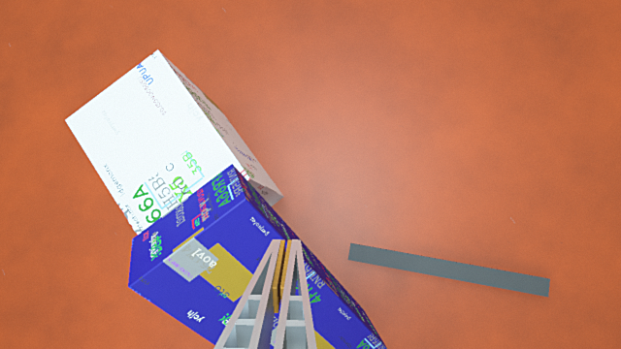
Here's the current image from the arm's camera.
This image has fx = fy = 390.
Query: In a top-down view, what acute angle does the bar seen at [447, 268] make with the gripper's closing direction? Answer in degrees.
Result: ~9 degrees
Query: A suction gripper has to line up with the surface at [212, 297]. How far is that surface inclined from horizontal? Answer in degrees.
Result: ~44 degrees
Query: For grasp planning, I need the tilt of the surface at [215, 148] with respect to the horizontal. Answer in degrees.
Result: ~0 degrees
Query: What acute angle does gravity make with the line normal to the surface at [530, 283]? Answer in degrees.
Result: ~0 degrees
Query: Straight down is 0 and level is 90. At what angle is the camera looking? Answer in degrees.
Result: ~11 degrees
